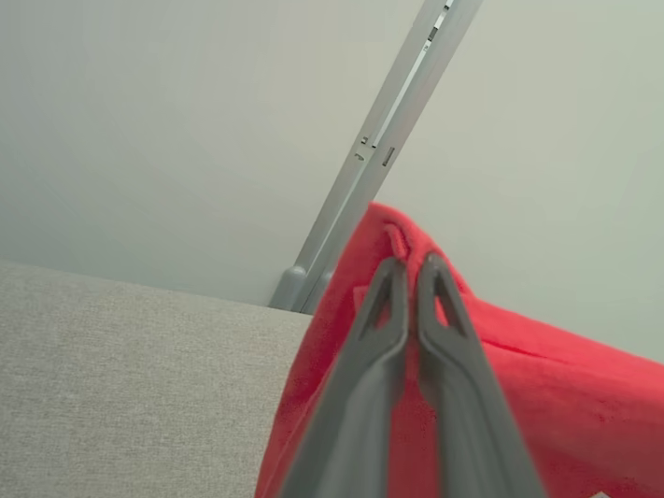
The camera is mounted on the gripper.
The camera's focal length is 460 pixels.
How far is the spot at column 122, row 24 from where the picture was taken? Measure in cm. 56.9 cm
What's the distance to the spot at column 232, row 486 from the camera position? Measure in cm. 30.9 cm
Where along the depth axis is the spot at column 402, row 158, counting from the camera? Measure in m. 0.743 m
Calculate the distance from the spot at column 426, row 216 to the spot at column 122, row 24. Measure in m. 0.515 m
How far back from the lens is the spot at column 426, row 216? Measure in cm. 79.5 cm
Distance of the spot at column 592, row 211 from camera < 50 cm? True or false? False
